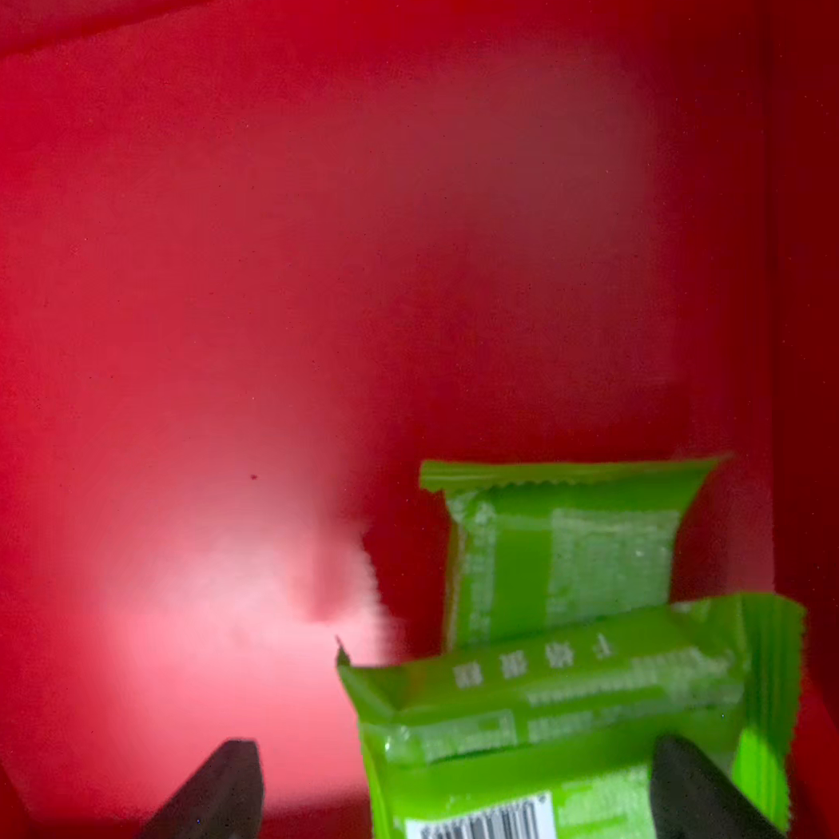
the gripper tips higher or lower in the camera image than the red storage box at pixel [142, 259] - lower
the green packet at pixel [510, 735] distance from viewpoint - 9 centimetres
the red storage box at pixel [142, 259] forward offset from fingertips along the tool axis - 4 centimetres
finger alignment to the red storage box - left 6 centimetres, then up 7 centimetres
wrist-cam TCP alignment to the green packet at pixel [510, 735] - right 1 centimetre, then up 1 centimetre
